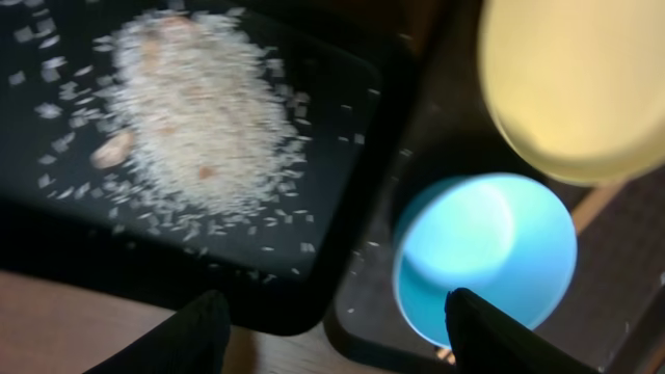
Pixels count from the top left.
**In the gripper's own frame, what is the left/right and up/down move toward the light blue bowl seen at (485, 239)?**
Right 4.4 inches, then down 2.9 inches

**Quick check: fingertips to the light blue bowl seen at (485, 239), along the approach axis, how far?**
5.4 inches

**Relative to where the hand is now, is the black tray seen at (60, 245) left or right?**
Left

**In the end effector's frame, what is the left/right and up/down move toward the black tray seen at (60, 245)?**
Left 6.7 inches, then down 2.0 inches

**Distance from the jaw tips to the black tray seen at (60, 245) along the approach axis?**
3.9 inches

